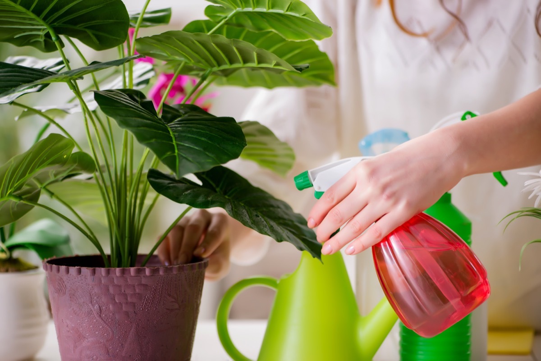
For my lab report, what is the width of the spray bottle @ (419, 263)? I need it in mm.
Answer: About 82 mm
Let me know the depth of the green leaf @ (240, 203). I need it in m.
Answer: About 0.704 m
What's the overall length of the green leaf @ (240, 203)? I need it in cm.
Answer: About 17.6 cm
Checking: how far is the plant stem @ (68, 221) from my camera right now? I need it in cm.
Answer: About 73.5 cm
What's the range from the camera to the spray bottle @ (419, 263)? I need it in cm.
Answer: About 65.7 cm
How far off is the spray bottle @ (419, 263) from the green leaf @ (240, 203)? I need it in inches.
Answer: About 6.9 in
